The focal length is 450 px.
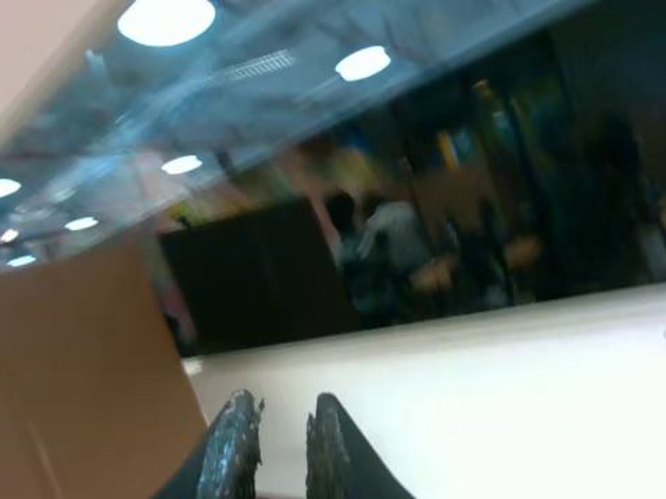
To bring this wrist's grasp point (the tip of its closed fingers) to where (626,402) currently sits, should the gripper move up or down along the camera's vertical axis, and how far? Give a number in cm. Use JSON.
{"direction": "down", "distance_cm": 19.4}

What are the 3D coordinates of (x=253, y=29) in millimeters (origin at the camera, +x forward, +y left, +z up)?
(1450, 263, 721)

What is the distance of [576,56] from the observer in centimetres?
275.5

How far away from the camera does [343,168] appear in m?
3.435

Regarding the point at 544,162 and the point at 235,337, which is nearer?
the point at 235,337

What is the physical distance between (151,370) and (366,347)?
1.930ft

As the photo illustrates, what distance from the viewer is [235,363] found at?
44.57 inches

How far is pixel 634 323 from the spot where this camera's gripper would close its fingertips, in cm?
74.3

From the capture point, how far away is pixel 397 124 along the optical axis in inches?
127.58

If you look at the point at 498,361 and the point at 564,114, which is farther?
the point at 564,114

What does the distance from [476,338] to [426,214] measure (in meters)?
2.376

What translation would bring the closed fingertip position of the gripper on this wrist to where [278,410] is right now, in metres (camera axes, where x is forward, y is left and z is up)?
(0.993, 0.125, -0.358)

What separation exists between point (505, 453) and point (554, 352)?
0.217 m

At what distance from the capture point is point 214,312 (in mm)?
1232

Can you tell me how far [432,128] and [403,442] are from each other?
8.472ft

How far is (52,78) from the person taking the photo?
3.773 ft

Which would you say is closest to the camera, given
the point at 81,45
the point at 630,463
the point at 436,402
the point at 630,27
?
the point at 630,463

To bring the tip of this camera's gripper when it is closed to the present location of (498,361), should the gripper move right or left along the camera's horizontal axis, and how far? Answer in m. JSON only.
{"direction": "right", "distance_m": 0.289}

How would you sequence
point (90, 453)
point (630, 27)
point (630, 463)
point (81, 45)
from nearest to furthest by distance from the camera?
point (630, 463) < point (90, 453) < point (81, 45) < point (630, 27)

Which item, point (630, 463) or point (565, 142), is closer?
point (630, 463)

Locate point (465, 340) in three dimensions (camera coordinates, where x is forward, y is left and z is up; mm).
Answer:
(820, -230, -160)

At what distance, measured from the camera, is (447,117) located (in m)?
3.095

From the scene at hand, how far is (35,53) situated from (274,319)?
97.8 cm

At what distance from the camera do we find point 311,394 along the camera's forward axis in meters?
1.024

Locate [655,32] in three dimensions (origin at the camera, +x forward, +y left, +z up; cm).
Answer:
(259.6, -172.6, 117.2)

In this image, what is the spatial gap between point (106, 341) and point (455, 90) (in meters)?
2.732

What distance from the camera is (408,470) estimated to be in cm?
93.8
